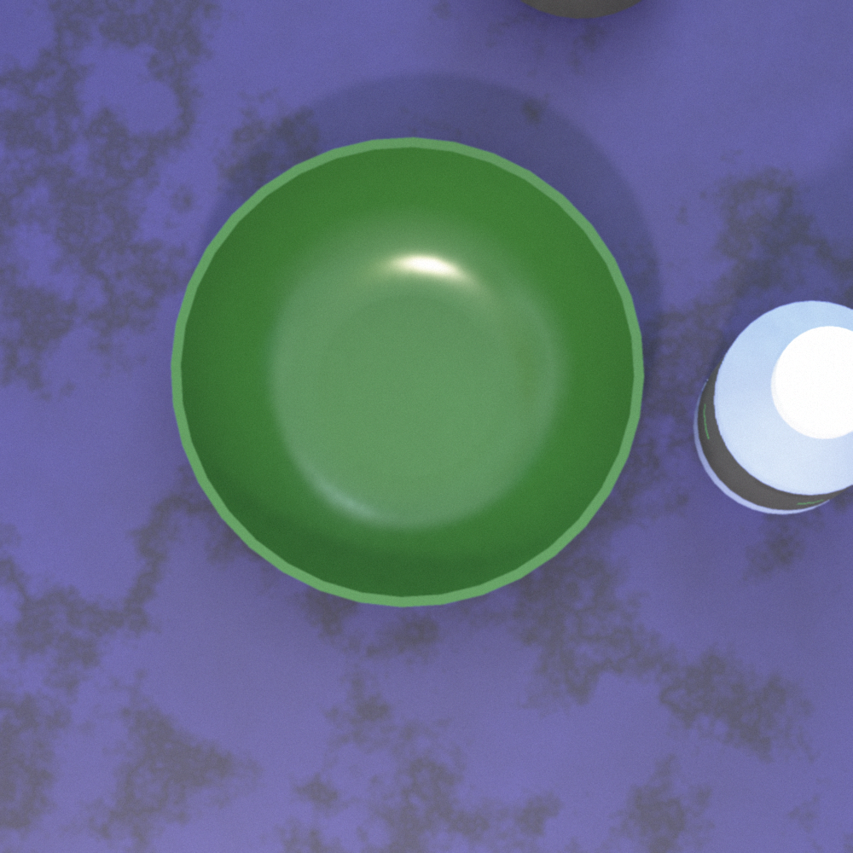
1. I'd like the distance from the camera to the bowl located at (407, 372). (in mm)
992 millimeters.
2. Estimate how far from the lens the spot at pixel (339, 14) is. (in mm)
1009 millimeters.
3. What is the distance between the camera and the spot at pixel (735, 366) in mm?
905 millimeters.
